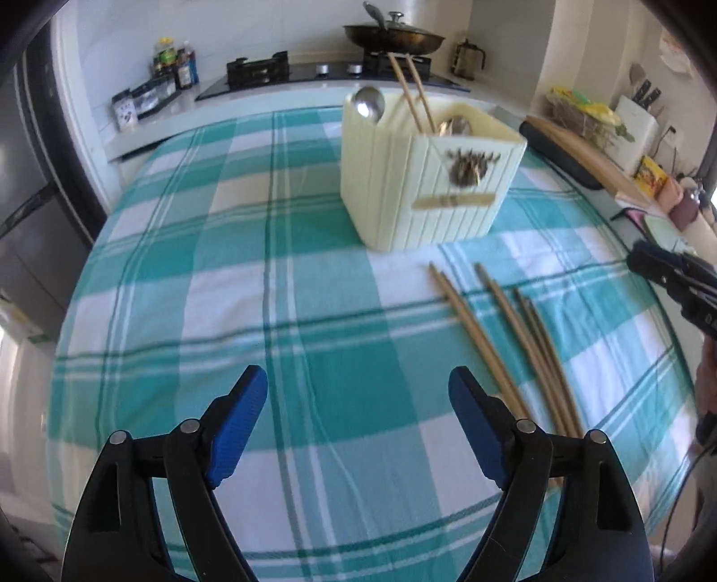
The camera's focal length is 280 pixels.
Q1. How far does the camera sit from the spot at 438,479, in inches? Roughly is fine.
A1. 6 inches

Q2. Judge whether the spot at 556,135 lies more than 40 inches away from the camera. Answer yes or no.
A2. no

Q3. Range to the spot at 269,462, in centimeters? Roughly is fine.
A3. 15 centimeters

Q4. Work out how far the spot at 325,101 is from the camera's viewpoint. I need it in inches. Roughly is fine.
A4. 19 inches

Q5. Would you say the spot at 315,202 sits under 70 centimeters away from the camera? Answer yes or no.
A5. yes

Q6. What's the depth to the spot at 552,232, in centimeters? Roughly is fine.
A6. 31 centimeters

